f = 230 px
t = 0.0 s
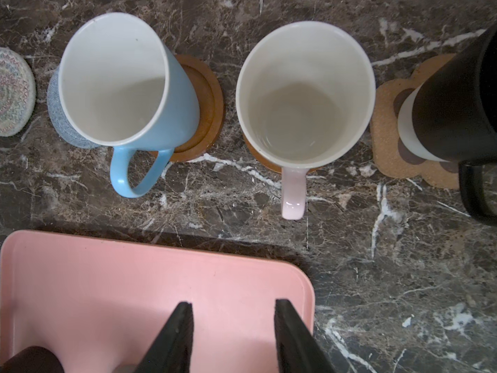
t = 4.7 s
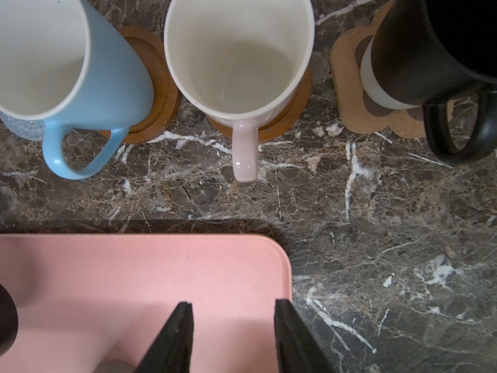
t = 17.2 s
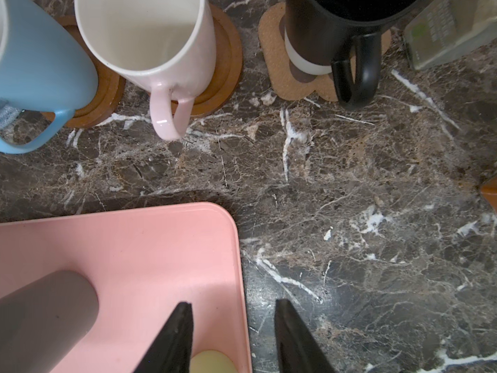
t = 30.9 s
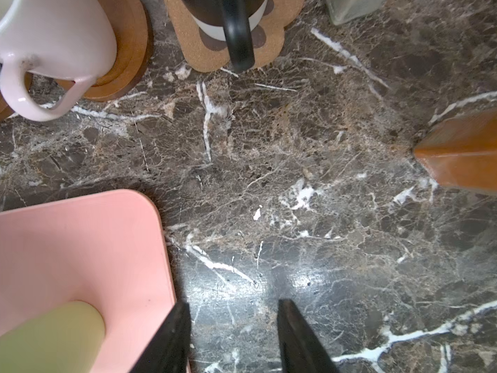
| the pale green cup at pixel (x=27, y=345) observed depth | 16.6 centimetres. |
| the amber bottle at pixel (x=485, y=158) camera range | 15.6 centimetres. |
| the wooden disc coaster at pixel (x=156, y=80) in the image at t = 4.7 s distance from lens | 22.8 centimetres. |
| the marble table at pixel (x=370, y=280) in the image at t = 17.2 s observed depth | 25.5 centimetres. |
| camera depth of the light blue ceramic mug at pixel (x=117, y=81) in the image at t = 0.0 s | 19.5 centimetres. |
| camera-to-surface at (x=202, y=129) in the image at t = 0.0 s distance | 24.9 centimetres. |
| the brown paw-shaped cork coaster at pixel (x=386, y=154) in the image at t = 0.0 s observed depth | 23.8 centimetres. |
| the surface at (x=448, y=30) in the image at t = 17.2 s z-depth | 18.7 centimetres. |
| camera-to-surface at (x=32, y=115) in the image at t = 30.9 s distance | 13.8 centimetres. |
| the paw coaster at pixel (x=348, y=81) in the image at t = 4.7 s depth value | 22.0 centimetres. |
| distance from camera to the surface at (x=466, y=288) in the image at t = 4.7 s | 23.3 centimetres. |
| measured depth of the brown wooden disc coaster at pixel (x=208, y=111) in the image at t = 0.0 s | 24.8 centimetres. |
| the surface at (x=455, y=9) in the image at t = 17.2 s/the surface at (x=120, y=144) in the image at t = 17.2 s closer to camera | The surface at (x=455, y=9) in the image at t = 17.2 s. |
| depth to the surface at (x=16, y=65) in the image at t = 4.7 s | 15.3 centimetres. |
